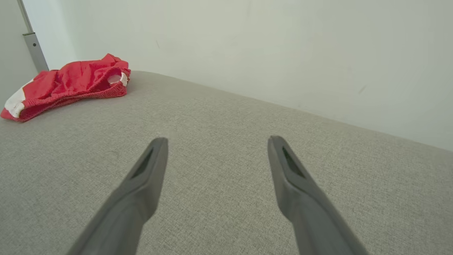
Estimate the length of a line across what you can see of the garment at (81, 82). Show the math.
Physical size ≈ 22.5 cm
Edge pixels: (5, 103), (130, 70)
Size in the image = √((130 − 5)² + (103 − 70)²) = 129 px
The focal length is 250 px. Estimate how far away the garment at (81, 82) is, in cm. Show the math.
Distance = focal length × physical size ÷ size in the image = 250 × 22.5 ÷ 129 = 43.6 cm
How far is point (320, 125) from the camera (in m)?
0.362
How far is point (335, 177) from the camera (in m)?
0.261
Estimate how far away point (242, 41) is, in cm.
60.4
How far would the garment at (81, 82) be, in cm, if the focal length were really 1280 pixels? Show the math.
Distance = focal length × physical size ÷ size in the image = 1280 × 22.5 ÷ 129 = 223.3 cm
